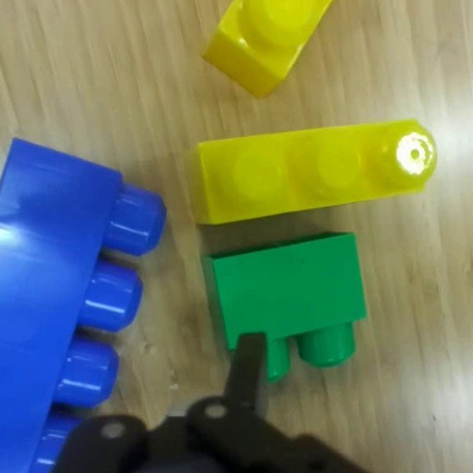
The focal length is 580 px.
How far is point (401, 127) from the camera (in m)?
0.224
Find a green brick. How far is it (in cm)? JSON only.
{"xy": [289, 286], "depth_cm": 23.5}
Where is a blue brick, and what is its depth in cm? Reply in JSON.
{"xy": [22, 314], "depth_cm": 20.8}
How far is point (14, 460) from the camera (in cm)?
21.4
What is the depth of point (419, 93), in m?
0.281
